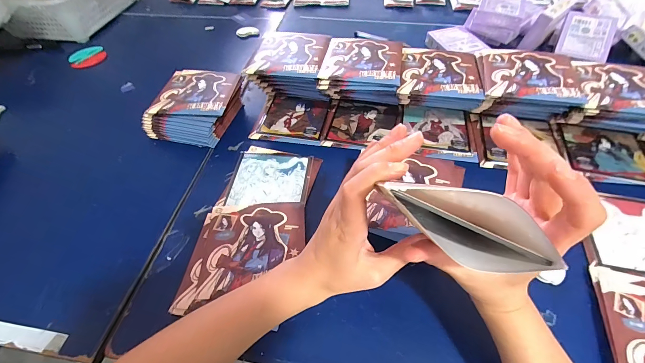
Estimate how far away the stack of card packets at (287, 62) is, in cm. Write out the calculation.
Edges: (244, 67), (320, 67)
True size ≈ 13.2 cm
Apparent size = 320 − 244 = 76 px
Focal length ≈ 300 px
Depth = focal length × true size / apparent size = 300 × 13.2 / 76 = 52.1 cm
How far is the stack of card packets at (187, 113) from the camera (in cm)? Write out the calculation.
Edges: (144, 111), (238, 111)
True size ≈ 15.7 cm
Apparent size = 238 − 144 = 94 px
Depth = focal length × true size / apparent size = 300 × 15.7 / 94 = 50.1 cm
